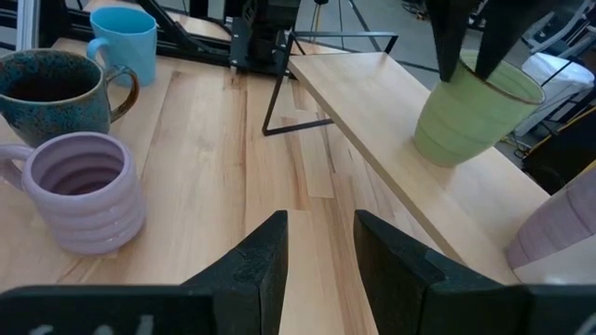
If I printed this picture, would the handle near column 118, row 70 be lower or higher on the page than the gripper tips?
In the picture, the handle near column 118, row 70 appears higher than the gripper tips.
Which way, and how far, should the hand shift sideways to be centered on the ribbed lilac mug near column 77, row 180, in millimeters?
For the ribbed lilac mug near column 77, row 180: 242 millimeters left.
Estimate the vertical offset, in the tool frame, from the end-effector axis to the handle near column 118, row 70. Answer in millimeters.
The gripper's vertical error to the handle near column 118, row 70, expressed in its own frame, is 41 millimeters up.
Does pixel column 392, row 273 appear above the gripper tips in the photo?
No.
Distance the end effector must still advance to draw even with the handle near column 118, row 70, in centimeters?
29.5 centimeters more.
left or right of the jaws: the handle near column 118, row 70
Looks like left.
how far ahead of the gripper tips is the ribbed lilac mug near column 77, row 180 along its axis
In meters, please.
Something like 0.196 meters.
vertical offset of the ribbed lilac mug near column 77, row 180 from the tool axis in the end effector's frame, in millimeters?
The up/down move of the end effector in its own frame that lines it up with the ribbed lilac mug near column 77, row 180 is 65 millimeters down.
